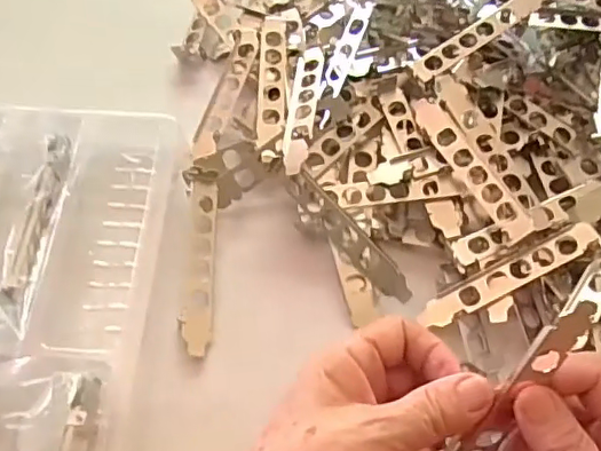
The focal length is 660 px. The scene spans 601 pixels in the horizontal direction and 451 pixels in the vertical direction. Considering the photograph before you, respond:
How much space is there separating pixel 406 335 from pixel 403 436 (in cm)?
6.1

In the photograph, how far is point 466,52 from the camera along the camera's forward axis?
0.464 meters

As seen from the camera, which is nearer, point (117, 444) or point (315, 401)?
point (315, 401)

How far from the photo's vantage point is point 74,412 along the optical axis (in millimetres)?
355

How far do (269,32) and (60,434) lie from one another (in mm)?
306

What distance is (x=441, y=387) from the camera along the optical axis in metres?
0.308

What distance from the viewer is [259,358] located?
0.398 metres

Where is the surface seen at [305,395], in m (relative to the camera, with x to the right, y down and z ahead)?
(0.002, 0.080, 0.311)

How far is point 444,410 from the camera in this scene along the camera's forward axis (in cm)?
30.0

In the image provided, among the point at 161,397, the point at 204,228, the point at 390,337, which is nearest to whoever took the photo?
the point at 390,337

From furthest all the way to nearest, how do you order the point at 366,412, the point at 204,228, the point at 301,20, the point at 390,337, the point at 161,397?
the point at 301,20 → the point at 204,228 → the point at 161,397 → the point at 390,337 → the point at 366,412

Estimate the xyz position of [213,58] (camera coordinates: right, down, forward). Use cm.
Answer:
(-6.7, -12.8, 51.2)

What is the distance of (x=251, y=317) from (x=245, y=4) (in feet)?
0.835

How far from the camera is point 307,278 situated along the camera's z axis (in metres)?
0.425

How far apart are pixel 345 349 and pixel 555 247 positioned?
0.160 metres

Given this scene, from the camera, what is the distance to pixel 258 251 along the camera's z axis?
43.5cm

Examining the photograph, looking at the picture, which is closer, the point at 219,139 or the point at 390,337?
the point at 390,337

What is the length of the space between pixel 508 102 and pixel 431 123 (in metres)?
0.061

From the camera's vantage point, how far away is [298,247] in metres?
0.436

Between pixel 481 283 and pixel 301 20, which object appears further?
pixel 301 20

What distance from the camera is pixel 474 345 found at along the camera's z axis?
399 millimetres

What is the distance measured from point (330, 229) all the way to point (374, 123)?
8.5 centimetres

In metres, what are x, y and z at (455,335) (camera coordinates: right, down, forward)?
(0.093, 0.066, 0.395)
